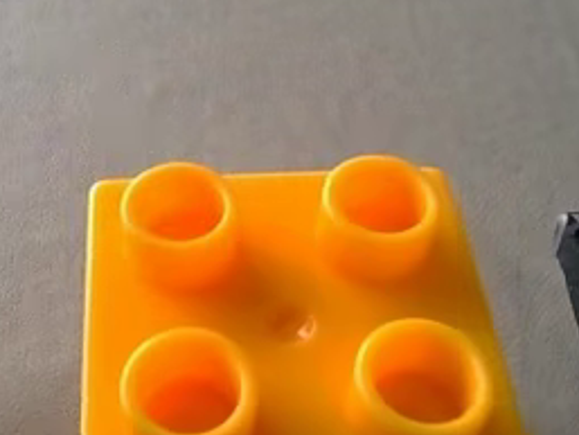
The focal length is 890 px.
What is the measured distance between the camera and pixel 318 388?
0.074 m

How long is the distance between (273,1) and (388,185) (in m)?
0.082

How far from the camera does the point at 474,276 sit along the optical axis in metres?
0.082

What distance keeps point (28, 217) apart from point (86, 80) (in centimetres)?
3.0

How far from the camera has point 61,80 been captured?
0.143 meters

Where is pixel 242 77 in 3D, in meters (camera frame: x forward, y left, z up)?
(0.145, 0.008, 0.023)

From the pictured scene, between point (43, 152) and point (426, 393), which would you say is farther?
point (43, 152)

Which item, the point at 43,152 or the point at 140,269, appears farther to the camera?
the point at 43,152

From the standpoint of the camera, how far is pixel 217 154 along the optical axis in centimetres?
13.6

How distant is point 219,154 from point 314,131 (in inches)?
0.58

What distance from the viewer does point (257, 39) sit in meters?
0.151

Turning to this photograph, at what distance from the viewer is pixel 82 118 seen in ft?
0.449

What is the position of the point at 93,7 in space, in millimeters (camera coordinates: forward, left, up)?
(155, 35, 37)

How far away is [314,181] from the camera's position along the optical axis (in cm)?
8.9

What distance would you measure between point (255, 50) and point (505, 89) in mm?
41

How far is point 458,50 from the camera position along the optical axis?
15.2 cm

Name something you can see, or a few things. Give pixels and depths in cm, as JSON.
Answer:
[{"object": "yellow brick", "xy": [298, 406], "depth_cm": 7.3}]
